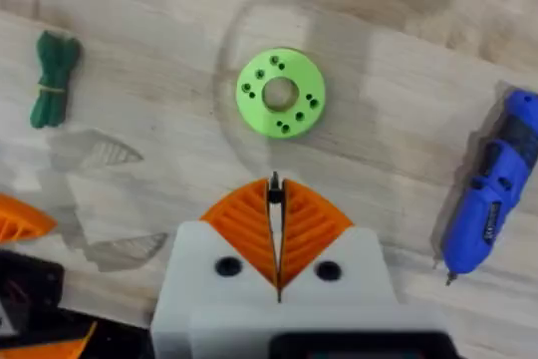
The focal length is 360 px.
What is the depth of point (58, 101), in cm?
37.6
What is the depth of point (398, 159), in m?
0.404
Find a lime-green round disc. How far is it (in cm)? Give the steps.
Pixel: (279, 63)
Endpoints: (249, 62), (312, 125)
Apparent size = sqrt((312 - 249)**2 + (125 - 62)**2) = 89 px
True size ~ 8.8 cm
Depth = focal length * true size / apparent size = 360 * 8.8 / 89 = 35.6 cm
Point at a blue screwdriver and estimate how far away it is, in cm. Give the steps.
Pixel: (511, 153)
Endpoints: (471, 179), (518, 200)
Apparent size = sqrt((518 - 471)**2 + (200 - 179)**2) = 51 px
True size ~ 5.1 cm
Depth = focal length * true size / apparent size = 360 * 5.1 / 51 = 36.0 cm
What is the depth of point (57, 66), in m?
0.358
